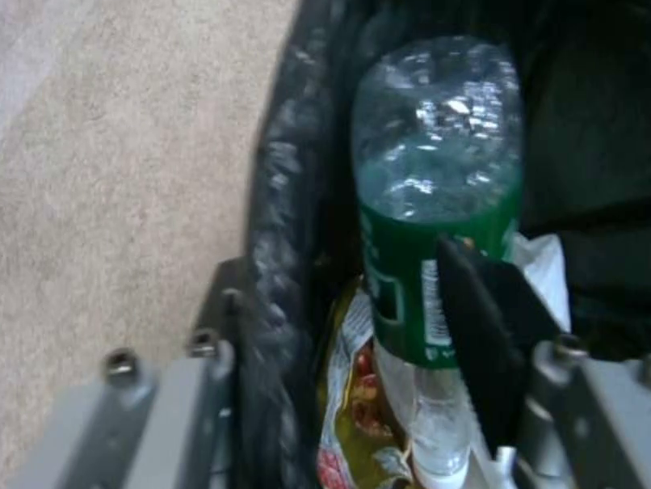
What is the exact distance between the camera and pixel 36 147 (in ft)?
1.130

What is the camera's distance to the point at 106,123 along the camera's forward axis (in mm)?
360

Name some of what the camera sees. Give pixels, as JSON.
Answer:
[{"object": "green label", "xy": [432, 238]}, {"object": "yellow snack wrapper", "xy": [352, 425]}]

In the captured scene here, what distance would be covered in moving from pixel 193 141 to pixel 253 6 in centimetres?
13.5

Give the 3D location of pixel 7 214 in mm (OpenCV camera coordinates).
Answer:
(-271, -19, 324)

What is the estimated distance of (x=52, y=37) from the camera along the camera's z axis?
37.9 cm

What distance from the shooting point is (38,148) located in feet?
1.131

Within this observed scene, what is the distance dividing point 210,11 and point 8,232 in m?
0.245

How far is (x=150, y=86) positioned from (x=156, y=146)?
0.163 ft

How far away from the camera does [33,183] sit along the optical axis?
0.334 metres

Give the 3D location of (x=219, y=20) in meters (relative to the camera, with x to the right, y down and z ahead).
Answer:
(-0.110, -0.173, 0.409)

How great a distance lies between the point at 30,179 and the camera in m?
0.335

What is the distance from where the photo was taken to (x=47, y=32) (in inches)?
14.98

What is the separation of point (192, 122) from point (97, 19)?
5.27 inches

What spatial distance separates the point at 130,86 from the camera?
374 millimetres
